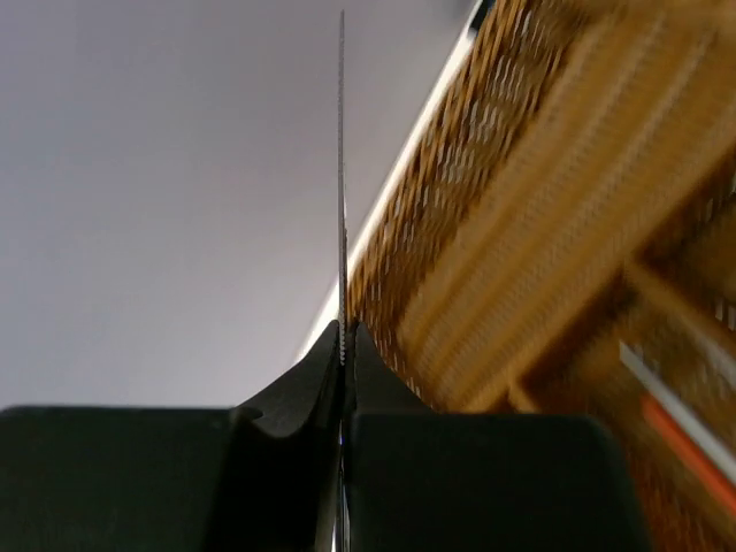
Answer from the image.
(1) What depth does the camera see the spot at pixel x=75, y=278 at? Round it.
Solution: 31 cm.
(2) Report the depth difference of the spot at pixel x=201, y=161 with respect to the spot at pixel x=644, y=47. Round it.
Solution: 7 cm.
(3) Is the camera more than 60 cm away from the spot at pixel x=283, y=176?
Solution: No.
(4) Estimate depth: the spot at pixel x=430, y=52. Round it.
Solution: 32 cm.
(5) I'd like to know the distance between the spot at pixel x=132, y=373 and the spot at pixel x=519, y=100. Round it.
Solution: 38 cm.
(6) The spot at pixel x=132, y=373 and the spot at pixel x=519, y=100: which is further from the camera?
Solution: The spot at pixel x=132, y=373.
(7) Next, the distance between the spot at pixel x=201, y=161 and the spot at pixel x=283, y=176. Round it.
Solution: 6 cm.
